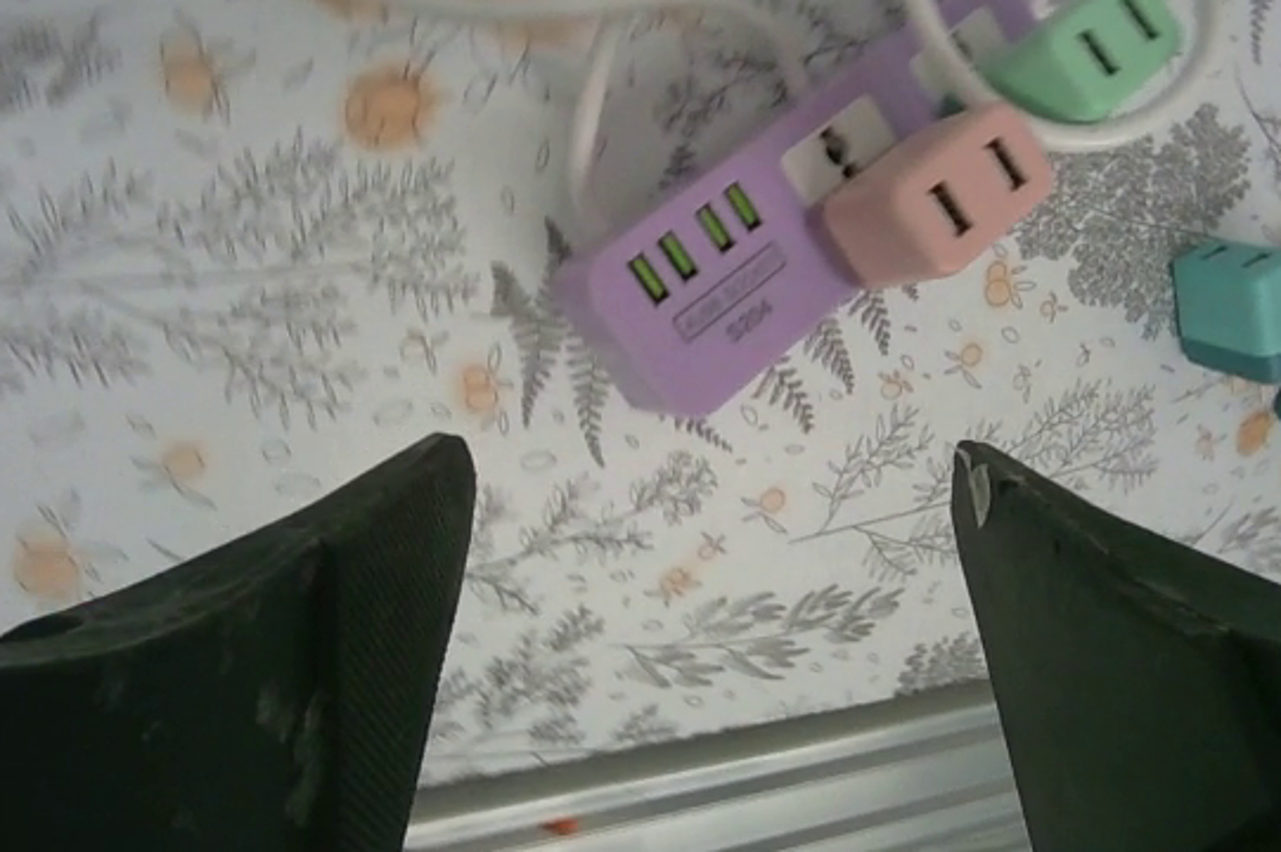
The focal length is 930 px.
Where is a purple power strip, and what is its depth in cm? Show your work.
Position in the image: (735, 287)
Edge pixels: (728, 159), (835, 309)
Size in the image = √((835 - 728)² + (309 - 159)²) = 184 px
Real size ≈ 4.7 cm
Depth = focal length × real size / size in the image = 930 × 4.7 / 184 = 23.8 cm
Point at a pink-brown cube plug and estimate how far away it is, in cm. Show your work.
Position in the image: (950, 188)
Edge pixels: (845, 262), (1034, 136)
Size in the image = √((1034 - 845)² + (262 - 136)²) = 227 px
Real size ≈ 5.2 cm
Depth = focal length × real size / size in the image = 930 × 5.2 / 227 = 21.3 cm
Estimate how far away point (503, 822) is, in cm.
30.9
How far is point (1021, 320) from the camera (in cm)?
33.8
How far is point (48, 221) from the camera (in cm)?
21.9
